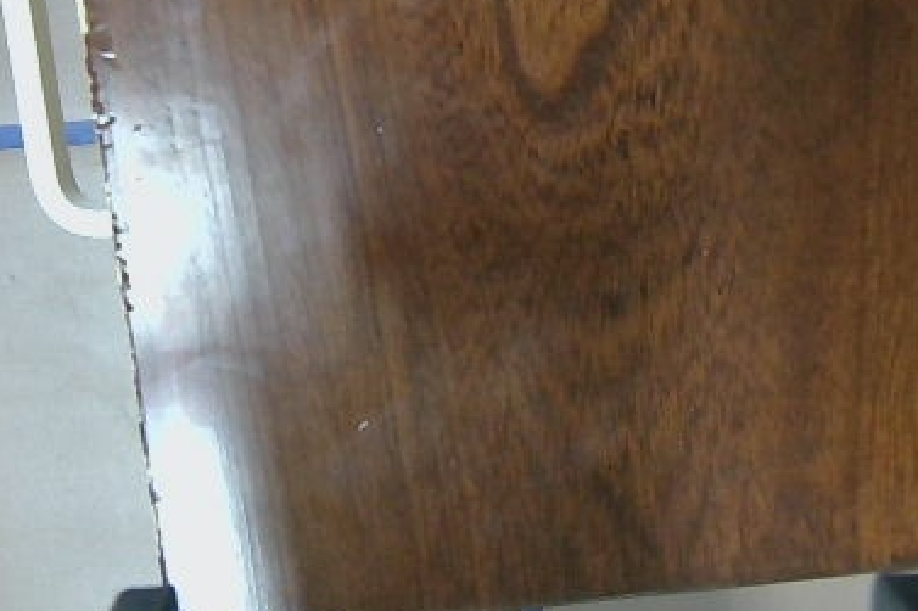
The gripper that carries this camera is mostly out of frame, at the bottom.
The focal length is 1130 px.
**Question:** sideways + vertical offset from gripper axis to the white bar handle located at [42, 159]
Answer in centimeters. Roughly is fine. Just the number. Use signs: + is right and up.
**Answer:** -12, 5

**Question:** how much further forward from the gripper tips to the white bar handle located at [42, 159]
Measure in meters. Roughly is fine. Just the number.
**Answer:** 0.16

